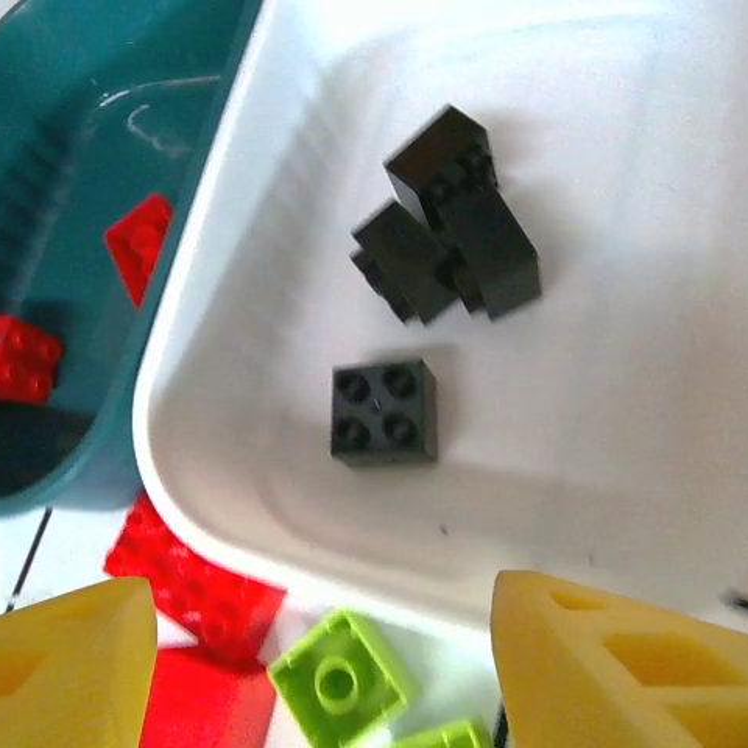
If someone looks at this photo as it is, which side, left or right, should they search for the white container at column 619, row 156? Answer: right
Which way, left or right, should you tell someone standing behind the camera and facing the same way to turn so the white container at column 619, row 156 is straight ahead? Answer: right
